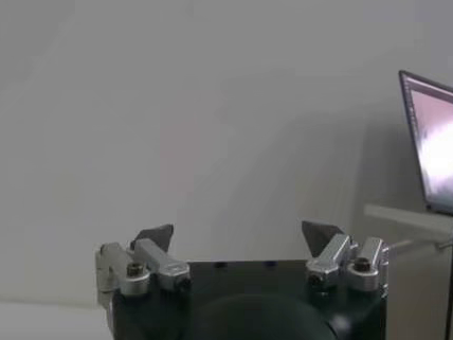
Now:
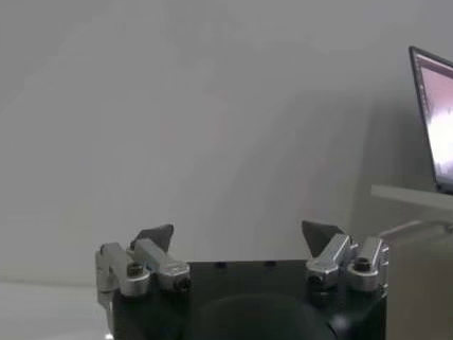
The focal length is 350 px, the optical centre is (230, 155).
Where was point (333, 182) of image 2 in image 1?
[330, 202]
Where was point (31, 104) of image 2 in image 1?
[41, 133]
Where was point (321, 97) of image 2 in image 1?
[315, 120]
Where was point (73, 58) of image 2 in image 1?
[80, 90]
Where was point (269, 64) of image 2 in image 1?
[265, 90]
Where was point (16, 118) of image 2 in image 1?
[27, 146]
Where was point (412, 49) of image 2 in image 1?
[402, 73]
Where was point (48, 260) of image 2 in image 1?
[55, 280]
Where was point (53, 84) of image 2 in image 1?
[61, 113]
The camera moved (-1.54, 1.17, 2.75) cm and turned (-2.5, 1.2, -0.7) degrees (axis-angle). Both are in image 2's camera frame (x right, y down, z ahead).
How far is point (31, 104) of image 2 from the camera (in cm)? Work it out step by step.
In image 1: (41, 133)
Lens distortion: small
Corrected for the turn = (41, 133) rotated by (2.5, -1.2, 0.7) degrees = (31, 115)
Disparity in y = 115 - 104 = 11 px
Pixels from centre = 115 - 155 = -40 px
Depth = (focal length * move down - pixels from centre * move ahead) / disparity = (350 * 1.17 - (-40) * 2.75) / 11 = (409.5 - (-110)) / 11 = 519.5 / 11 = 47.2 cm
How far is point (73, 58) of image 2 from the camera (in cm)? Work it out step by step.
In image 1: (80, 90)
Lens distortion: small
Corrected for the turn = (80, 90) rotated by (2.5, -1.2, 0.7) degrees = (71, 71)
Disparity in y = 71 - 58 = 13 px
Pixels from centre = 71 - 155 = -84 px
Depth = (focal length * move down - pixels from centre * move ahead) / disparity = (350 * 1.17 - (-84) * 2.75) / 13 = (409.5 - (-231)) / 13 = 640.5 / 13 = 49.3 cm
